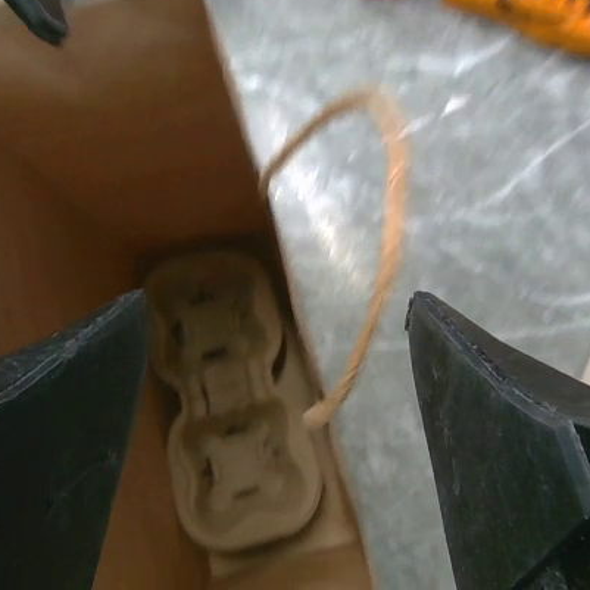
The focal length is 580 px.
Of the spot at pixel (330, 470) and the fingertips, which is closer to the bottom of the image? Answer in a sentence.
The spot at pixel (330, 470) is nearer the bottom of the image than the fingertips.

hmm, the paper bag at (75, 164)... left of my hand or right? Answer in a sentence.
The side of the gripper that the paper bag at (75, 164) is on is the left.

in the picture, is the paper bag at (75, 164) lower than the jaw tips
No.

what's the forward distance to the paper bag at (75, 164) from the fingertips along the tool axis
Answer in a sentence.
Depth-wise, along the approach, the paper bag at (75, 164) lies in front of the fingers by 15 cm.

